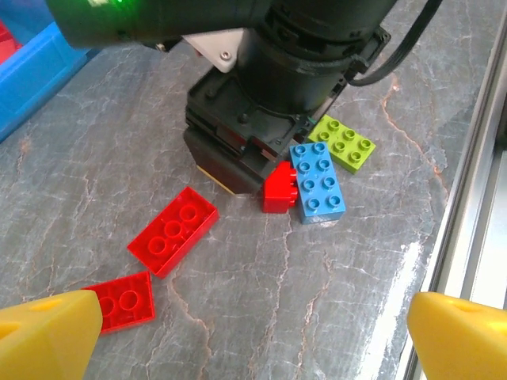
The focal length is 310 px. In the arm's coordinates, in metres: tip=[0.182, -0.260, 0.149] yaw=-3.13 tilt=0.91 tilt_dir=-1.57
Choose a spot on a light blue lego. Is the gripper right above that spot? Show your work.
Light blue lego: pixel (321, 199)
Going straight down, the gripper lands at: (252, 327)
Error right in the picture ~ 0.053 m
Error up in the picture ~ 0.090 m
Picture right, in the arm's axes = (cos(yaw), sin(yaw)) = (cos(-3.13), sin(-3.13)) = (-1.000, -0.012)
Picture up, in the arm's axes = (-sin(yaw), cos(yaw)) = (0.012, -1.000)
Move = error right * picture right + error up * picture up = 0.053 * (-1.000, -0.012) + 0.090 * (0.012, -1.000) = (-0.052, -0.091) m
Goal = tip + move = (0.182, -0.260) + (-0.052, -0.091) = (0.130, -0.351) m
Length of the move = sqrt((-0.052)**2 + (-0.091)**2) = 0.105 m
Lined up (within 0.02 m)? 0.105 >= 0.02, so no
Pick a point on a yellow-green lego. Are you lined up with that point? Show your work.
Yellow-green lego: pixel (351, 150)
Going straight down, the gripper lands at: (252, 327)
Error right in the picture ~ 0.087 m
Error up in the picture ~ 0.142 m
Picture right, in the arm's axes = (cos(yaw), sin(yaw)) = (cos(-3.13), sin(-3.13)) = (-1.000, -0.012)
Picture up, in the arm's axes = (-sin(yaw), cos(yaw)) = (0.012, -1.000)
Move = error right * picture right + error up * picture up = 0.087 * (-1.000, -0.012) + 0.142 * (0.012, -1.000) = (-0.085, -0.143) m
Goal = tip + move = (0.182, -0.260) + (-0.085, -0.143) = (0.097, -0.403) m
Length of the move = sqrt((-0.085)**2 + (-0.143)**2) = 0.166 m
Lined up (within 0.02 m)? 0.166 >= 0.02, so no
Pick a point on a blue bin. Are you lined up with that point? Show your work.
Blue bin: pixel (37, 70)
Going straight down, the gripper lands at: (252, 327)
Error right in the picture ~ -0.187 m
Error up in the picture ~ 0.203 m
Picture right, in the arm's axes = (cos(yaw), sin(yaw)) = (cos(-3.13), sin(-3.13)) = (-1.000, -0.012)
Picture up, in the arm's axes = (-sin(yaw), cos(yaw)) = (0.012, -1.000)
Move = error right * picture right + error up * picture up = -0.187 * (-1.000, -0.012) + 0.203 * (0.012, -1.000) = (0.189, -0.201) m
Goal = tip + move = (0.182, -0.260) + (0.189, -0.201) = (0.371, -0.461) m
Length of the move = sqrt(0.189**2 + (-0.201)**2) = 0.276 m
Lined up (within 0.02 m)? 0.276 >= 0.02, so no
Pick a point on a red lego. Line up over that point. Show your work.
Red lego: pixel (188, 217)
Going straight down, the gripper lands at: (252, 327)
Error right in the picture ~ -0.048 m
Error up in the picture ~ 0.077 m
Picture right, in the arm's axes = (cos(yaw), sin(yaw)) = (cos(-3.13), sin(-3.13)) = (-1.000, -0.012)
Picture up, in the arm's axes = (-sin(yaw), cos(yaw)) = (0.012, -1.000)
Move = error right * picture right + error up * picture up = -0.048 * (-1.000, -0.012) + 0.077 * (0.012, -1.000) = (0.049, -0.076) m
Goal = tip + move = (0.182, -0.260) + (0.049, -0.076) = (0.231, -0.336) m
Length of the move = sqrt(0.049**2 + (-0.076)**2) = 0.090 m
Already lined up (within 0.02 m)? 0.090 >= 0.02, so no
